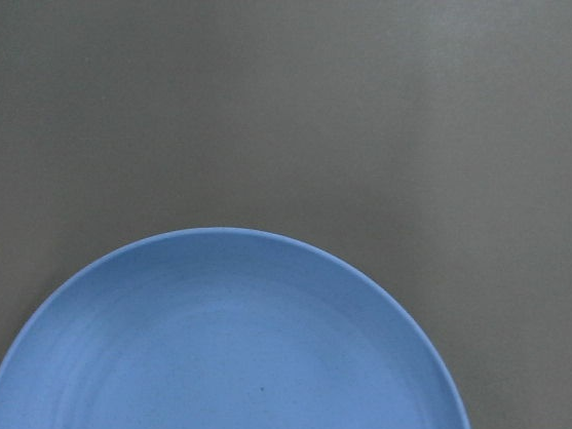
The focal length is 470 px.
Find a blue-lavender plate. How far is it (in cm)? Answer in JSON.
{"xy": [227, 360], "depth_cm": 23.9}
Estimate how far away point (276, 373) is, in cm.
23.6
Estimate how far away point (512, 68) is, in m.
0.238
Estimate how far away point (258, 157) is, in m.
0.246
